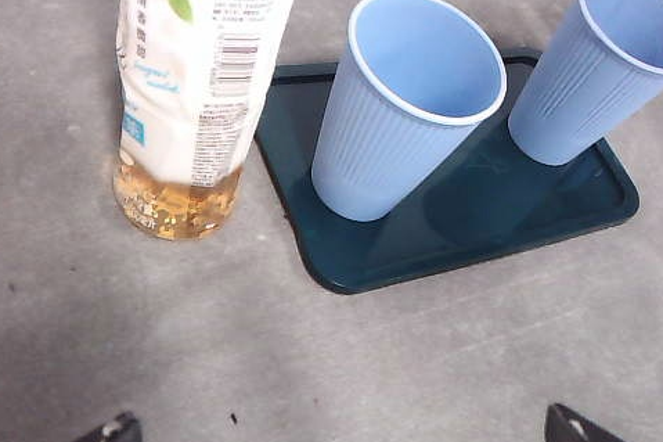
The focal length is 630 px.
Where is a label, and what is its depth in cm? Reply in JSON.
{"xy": [201, 28], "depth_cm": 22.4}
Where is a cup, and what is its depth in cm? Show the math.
Position in the image: (422, 76)
Endpoints: (385, 214), (442, 1)
Span in the image = √((442 - 385)² + (214 - 1)²) = 220 px
Actual span ≈ 12.1 cm
Distance = focal length · actual span / span in the image = 630 · 12.1 / 220 = 34.6 cm
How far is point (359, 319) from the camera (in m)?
0.371
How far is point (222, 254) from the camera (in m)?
0.363
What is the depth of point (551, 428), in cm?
11.8
